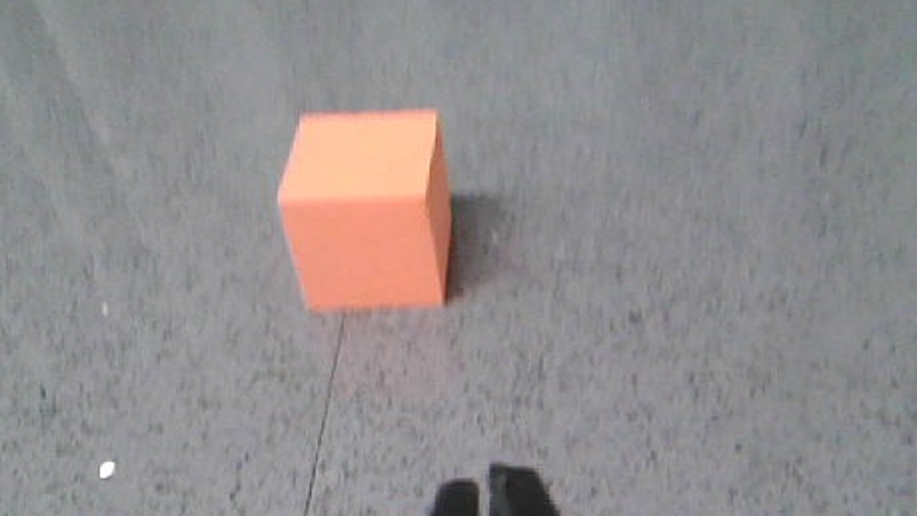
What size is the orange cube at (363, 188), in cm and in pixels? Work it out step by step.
Physical span ≈ 8.4 cm
Edges: (360, 112), (368, 306)
Span in the image = √((368 − 360)² + (306 − 112)²) = 194 px
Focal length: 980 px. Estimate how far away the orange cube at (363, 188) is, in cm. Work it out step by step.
Distance from the camera = focal length × physical span ÷ span in the image = 980 × 8.4 ÷ 194 = 42.4 cm
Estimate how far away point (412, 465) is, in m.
0.364
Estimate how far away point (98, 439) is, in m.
0.386
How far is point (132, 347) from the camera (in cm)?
42.2
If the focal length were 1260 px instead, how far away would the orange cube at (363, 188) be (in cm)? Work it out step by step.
Distance from the camera = focal length × physical span ÷ span in the image = 1260 × 8.4 ÷ 194 = 54.6 cm
